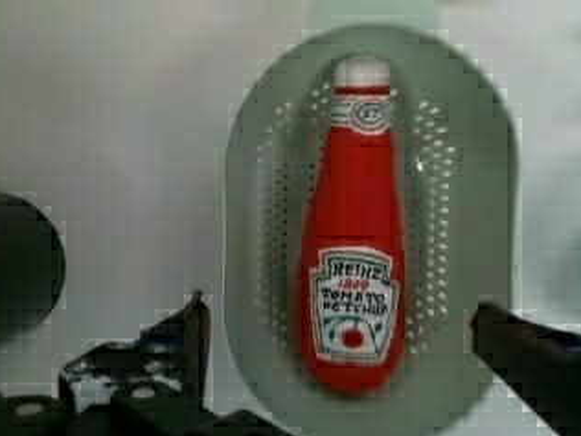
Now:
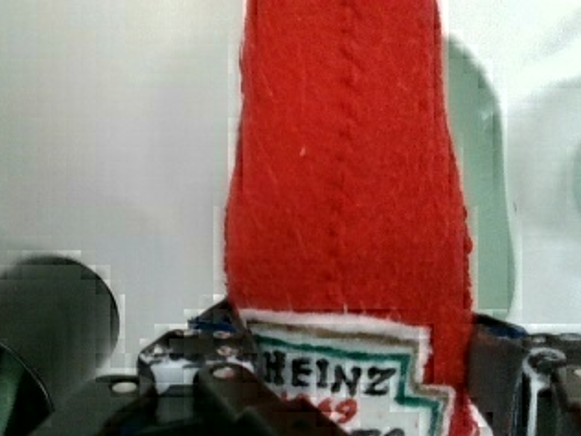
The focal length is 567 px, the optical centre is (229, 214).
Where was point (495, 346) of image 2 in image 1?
on the gripper
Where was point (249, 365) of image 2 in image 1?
on the gripper
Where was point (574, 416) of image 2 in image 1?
on the gripper
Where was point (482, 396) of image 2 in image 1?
on the gripper
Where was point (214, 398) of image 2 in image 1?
on the gripper
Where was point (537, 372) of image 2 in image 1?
on the gripper
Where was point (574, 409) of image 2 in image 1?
on the gripper
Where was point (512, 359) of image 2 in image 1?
on the gripper
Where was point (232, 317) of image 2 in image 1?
on the gripper
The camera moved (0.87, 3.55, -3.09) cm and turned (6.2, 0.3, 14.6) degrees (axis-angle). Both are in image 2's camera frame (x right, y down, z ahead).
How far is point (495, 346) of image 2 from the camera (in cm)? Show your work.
Match in image 1: it moves with the camera, so can't triangulate
Depth by eye ≈ 13.1 cm
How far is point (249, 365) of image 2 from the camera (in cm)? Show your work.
Match in image 1: it moves with the camera, so can't triangulate
Depth by eye ≈ 11.5 cm
